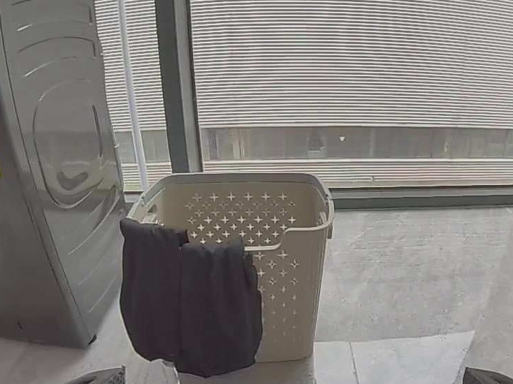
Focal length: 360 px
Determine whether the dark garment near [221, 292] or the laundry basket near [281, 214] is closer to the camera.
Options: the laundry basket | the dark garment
the dark garment
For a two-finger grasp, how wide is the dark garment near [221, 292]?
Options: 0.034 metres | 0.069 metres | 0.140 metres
0.140 metres
